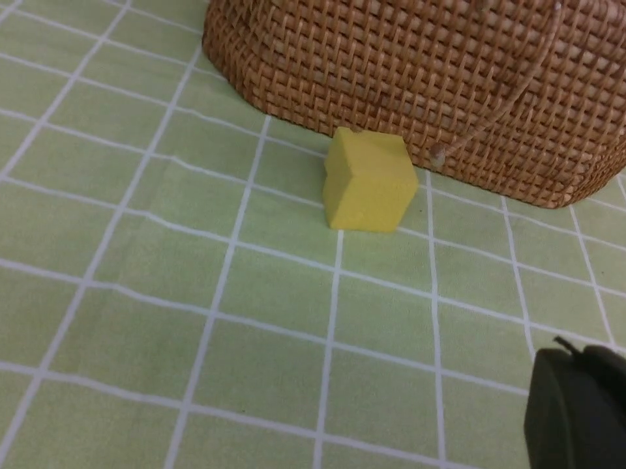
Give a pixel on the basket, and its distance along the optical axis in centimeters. (476, 85), 27 cm
